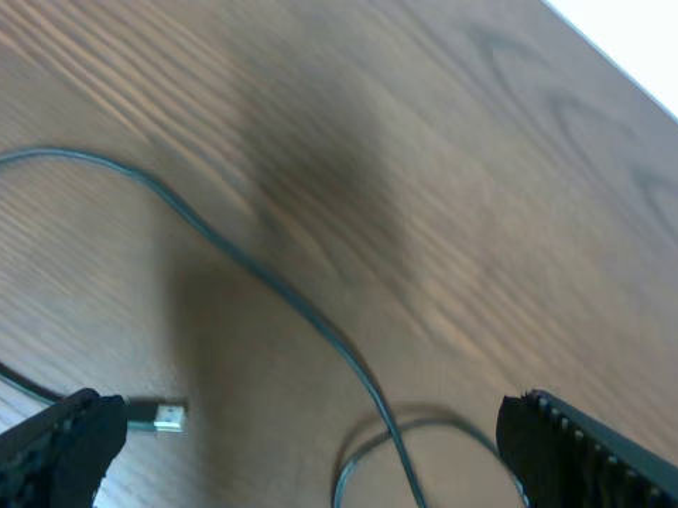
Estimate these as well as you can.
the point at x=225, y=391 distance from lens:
24.9 cm
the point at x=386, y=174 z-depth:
32.4 cm
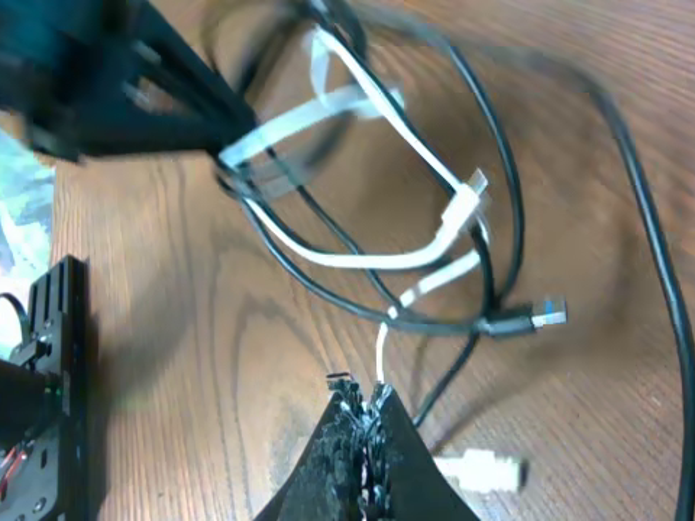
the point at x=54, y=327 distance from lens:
44.1 cm
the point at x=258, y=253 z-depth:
39.7 cm
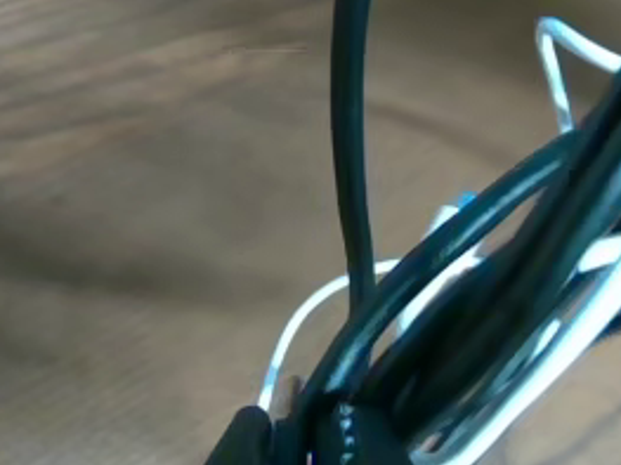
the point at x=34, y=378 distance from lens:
29.9 cm
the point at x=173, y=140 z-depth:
35.8 cm
